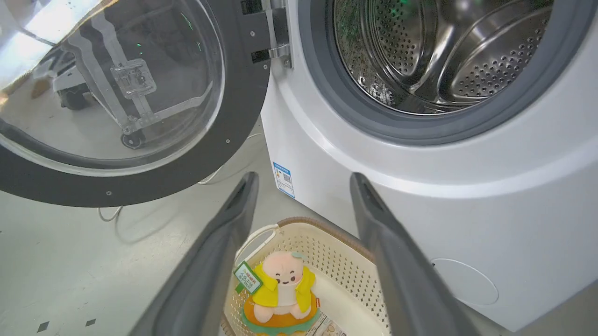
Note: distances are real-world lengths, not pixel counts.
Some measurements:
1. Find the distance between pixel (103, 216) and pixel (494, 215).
approximately 1029 millimetres
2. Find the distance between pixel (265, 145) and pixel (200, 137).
approximately 558 millimetres
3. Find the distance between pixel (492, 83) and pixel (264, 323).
approximately 700 millimetres
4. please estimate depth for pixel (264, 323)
approximately 395 millimetres
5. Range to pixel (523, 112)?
approximately 239 millimetres
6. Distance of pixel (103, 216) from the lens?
approximately 752 millimetres
